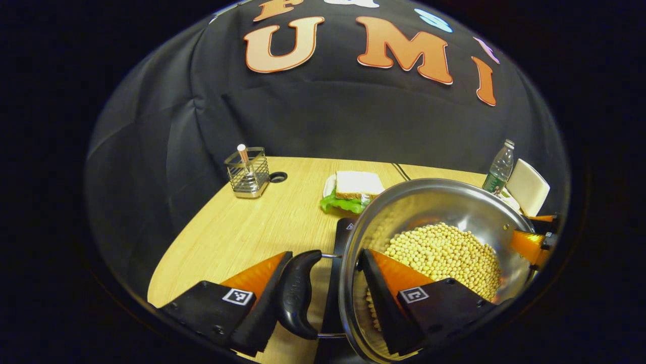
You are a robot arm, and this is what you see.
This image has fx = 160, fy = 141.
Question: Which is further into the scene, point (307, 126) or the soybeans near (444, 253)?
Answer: point (307, 126)

